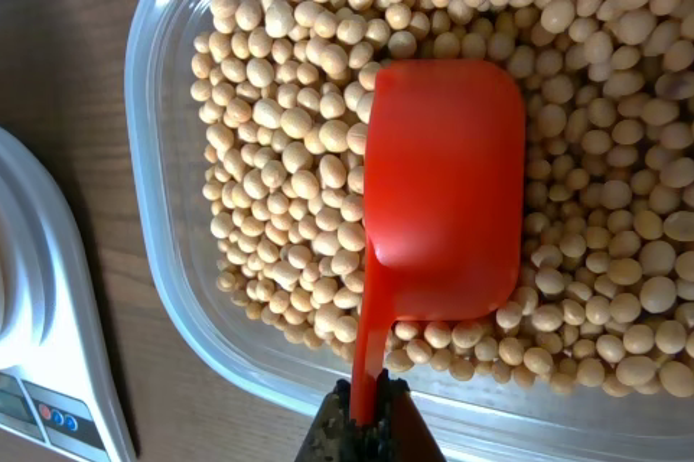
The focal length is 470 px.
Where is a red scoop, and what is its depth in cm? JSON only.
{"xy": [445, 145], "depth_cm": 9.1}
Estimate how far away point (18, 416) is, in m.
0.326
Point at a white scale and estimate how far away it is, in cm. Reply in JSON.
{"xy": [41, 380], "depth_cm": 28.8}
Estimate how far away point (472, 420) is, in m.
0.111
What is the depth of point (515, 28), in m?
0.096
